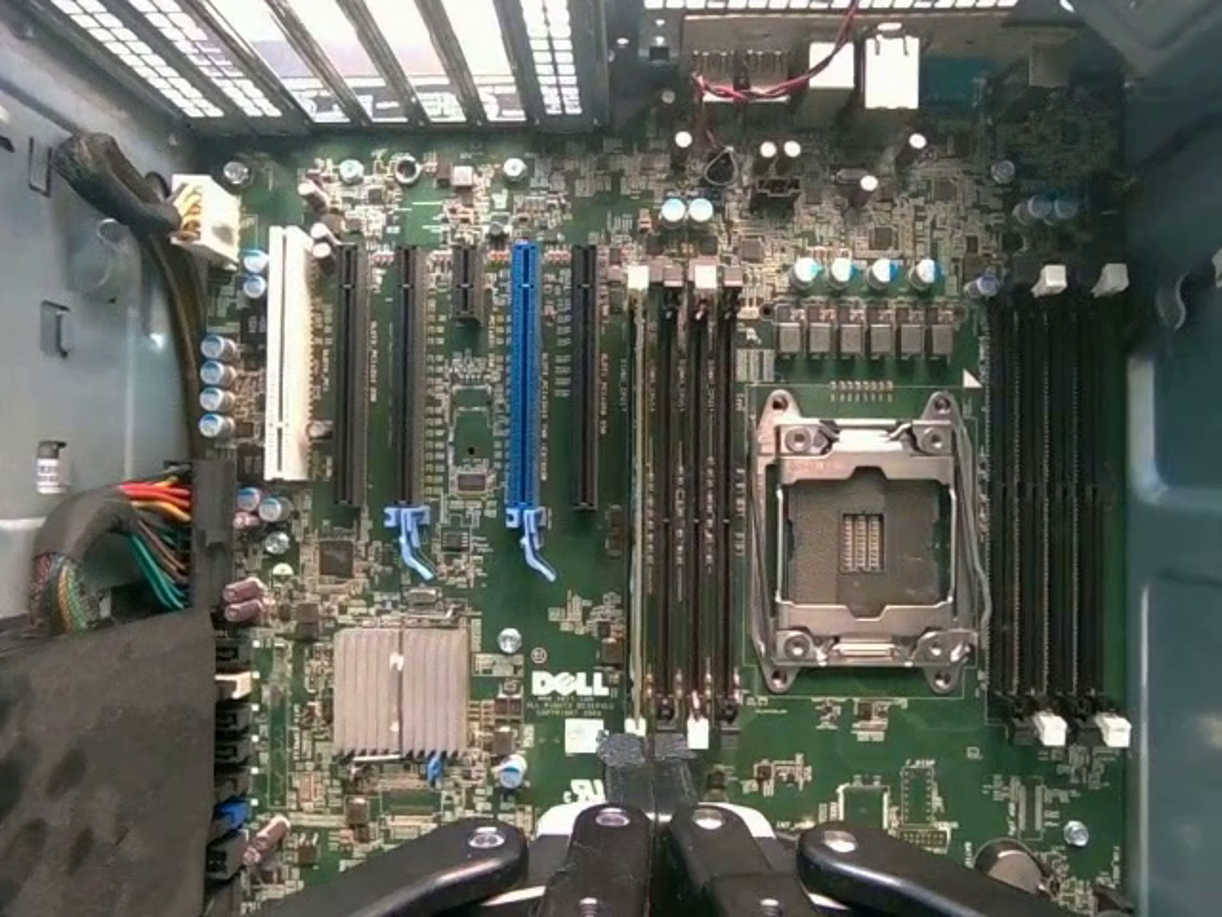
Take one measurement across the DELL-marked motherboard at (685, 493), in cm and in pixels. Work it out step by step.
Real span: about 30.6 cm
Edges: (239, 493), (1119, 493)
Span in the image = 1119 - 239 = 880 px
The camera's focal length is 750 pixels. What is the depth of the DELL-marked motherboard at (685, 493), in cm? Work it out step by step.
Distance = focal length * real span / span in the image = 750 * 30.6 / 880 = 26.1 cm
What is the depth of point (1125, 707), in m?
0.255
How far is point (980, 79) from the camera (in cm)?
26.0
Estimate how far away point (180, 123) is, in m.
0.259
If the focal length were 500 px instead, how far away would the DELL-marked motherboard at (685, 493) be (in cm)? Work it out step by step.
Distance = focal length * real span / span in the image = 500 * 30.6 / 880 = 17.4 cm
